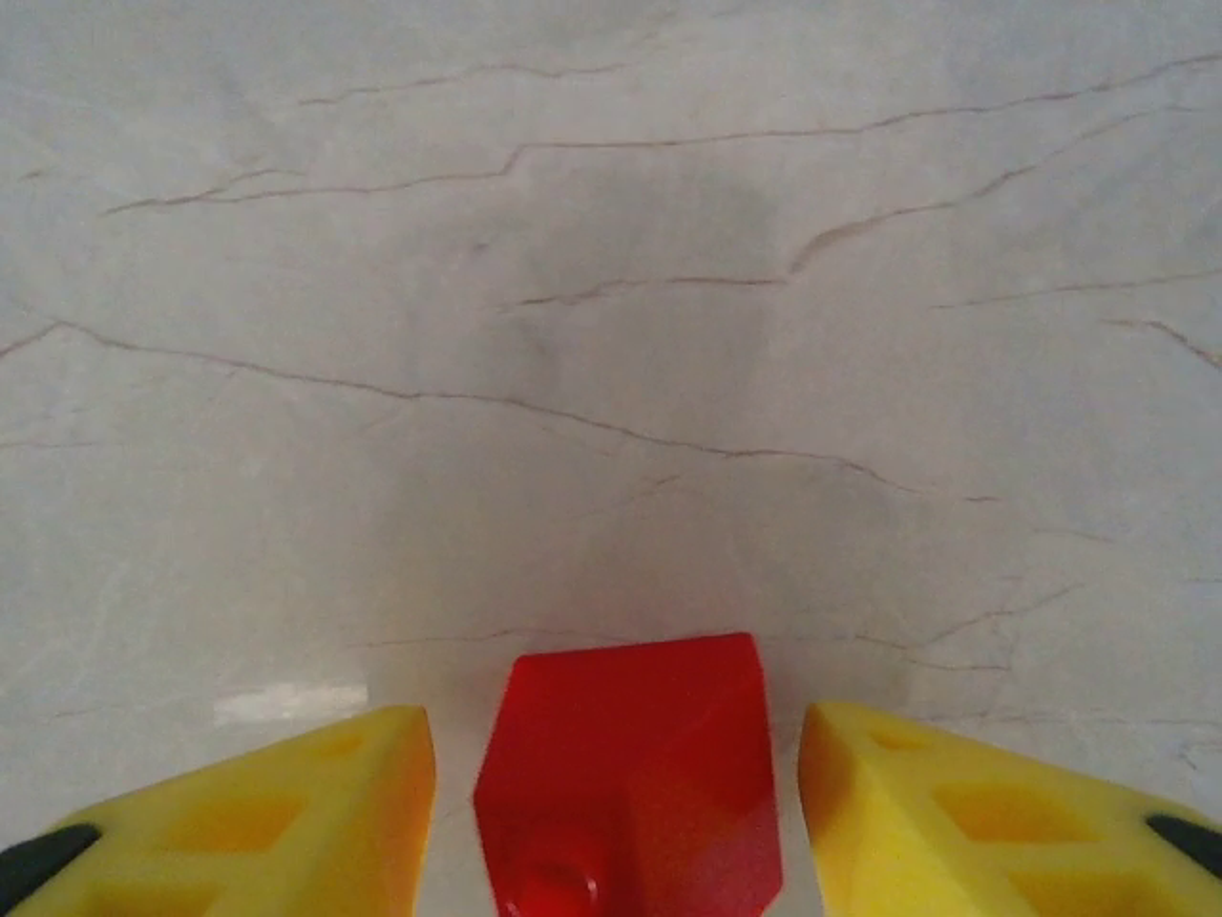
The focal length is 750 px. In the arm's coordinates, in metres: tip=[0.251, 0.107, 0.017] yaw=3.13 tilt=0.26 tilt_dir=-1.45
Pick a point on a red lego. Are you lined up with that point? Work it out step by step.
Red lego: at (631, 765)
Spot straight below the gripper: (614, 744)
Error right in the image ≈ 0.003 m
Error up in the image ≈ 0.010 m (as if seen from straight overhead; perspective puts the point's pixel below the landing spot)
Image right, in the arm's axes = (cos(yaw), sin(yaw)) = (cos(3.13), sin(3.13)) = (-1.000, 0.012)
Image up, in the arm's axes = (-sin(yaw), cos(yaw)) = (-0.012, -1.000)
Move = error right * image right + error up * image up = 0.003 * (-1.000, 0.012) + 0.010 * (-0.012, -1.000) = (-0.003, -0.010) m
Target = tip + move = (0.251, 0.107) + (-0.003, -0.010) = (0.248, 0.097) m
Length of the move = sqrt((-0.003)^2 + (-0.010)^2) = 0.010 m
Lined up (within 0.02 m)? 0.010 < 0.02, so yes
